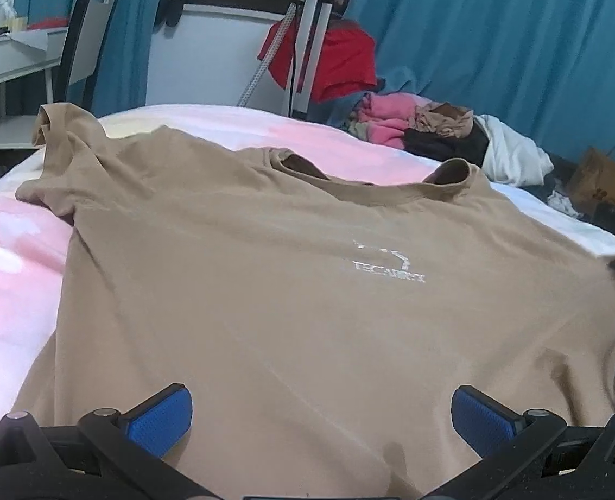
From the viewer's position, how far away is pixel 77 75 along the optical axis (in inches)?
43.96

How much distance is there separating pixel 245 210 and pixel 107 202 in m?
0.124

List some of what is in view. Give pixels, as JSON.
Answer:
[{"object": "tan T-shirt", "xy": [297, 293]}]

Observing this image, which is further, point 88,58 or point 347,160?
point 88,58

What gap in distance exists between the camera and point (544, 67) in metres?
1.397

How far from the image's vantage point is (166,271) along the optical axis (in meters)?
0.263

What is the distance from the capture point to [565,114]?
1458 mm

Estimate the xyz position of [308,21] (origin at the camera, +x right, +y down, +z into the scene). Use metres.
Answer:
(-0.003, -0.632, 0.996)

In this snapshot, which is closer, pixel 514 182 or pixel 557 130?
pixel 514 182

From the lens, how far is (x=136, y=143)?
40.4 centimetres

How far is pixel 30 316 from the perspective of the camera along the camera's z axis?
0.210 m

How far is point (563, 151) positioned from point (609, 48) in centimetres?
56.5

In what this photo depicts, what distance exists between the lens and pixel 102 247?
265 millimetres

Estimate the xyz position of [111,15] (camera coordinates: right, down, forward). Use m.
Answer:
(-0.742, -0.903, 1.215)

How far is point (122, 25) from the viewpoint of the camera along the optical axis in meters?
1.380

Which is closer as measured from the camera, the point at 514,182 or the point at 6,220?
the point at 6,220

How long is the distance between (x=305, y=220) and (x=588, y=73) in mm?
1747

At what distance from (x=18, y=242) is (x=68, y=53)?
108.8 centimetres
